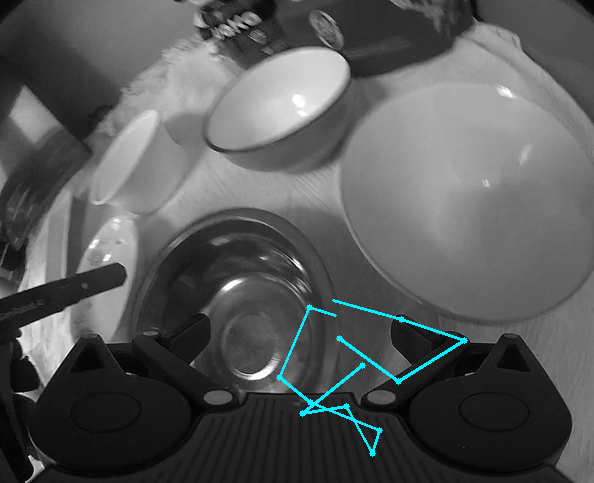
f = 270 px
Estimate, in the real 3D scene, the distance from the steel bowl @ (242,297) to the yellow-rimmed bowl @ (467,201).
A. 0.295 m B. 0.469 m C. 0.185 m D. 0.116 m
C
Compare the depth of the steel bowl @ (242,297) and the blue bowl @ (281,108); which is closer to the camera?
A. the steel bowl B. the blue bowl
A
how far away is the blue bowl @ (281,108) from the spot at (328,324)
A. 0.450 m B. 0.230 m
B
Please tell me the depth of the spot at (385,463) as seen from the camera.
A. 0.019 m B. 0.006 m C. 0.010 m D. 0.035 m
D
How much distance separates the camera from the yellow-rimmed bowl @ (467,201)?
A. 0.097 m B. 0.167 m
B
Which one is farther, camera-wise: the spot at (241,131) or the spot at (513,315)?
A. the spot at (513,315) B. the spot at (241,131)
B
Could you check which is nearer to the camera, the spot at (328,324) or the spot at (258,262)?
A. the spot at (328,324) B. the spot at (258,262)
A
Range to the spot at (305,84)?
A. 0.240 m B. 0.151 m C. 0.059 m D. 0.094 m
A
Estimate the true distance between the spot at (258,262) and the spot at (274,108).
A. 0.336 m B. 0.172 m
B
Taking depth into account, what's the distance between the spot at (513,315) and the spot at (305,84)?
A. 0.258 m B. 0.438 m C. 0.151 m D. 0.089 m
A
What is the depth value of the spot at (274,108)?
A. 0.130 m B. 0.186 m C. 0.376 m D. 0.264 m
D
